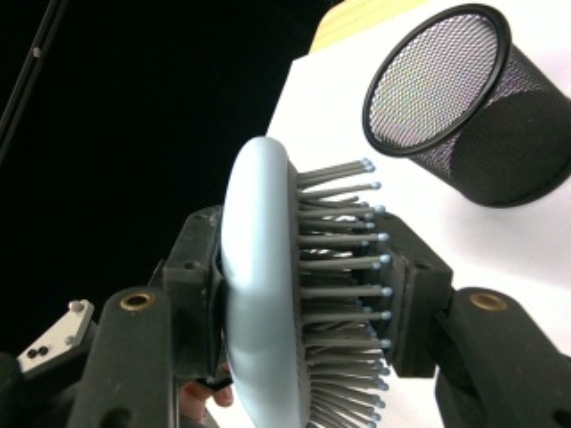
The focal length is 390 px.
Give me the depth of the spot at (72,113). Spell it out.

one hundred one centimetres

how about the spot at (16,152), is it farther than 50 centimetres from the camera

yes

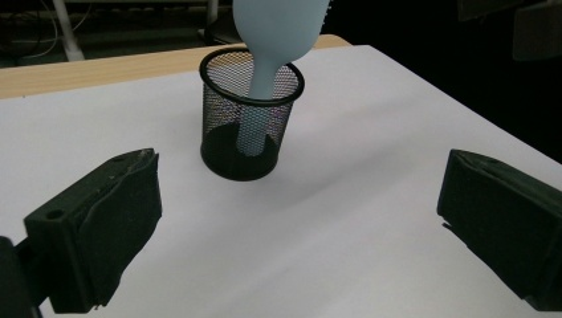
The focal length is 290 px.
Give me the depth of the spot at (90,110). Spell it out.

thirty-one centimetres

how about the spot at (408,280), is it farther than 10 centimetres from the camera

yes

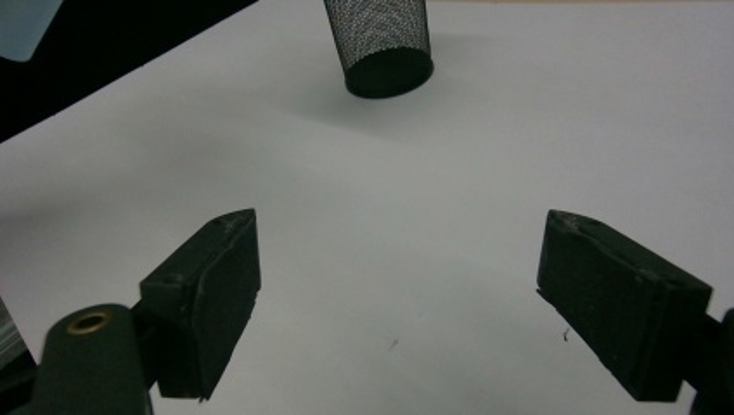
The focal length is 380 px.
Give me the depth of the spot at (466,71). Spell it out.

thirty-three centimetres

how about the spot at (475,320), is it farther than 40 centimetres from the camera

no

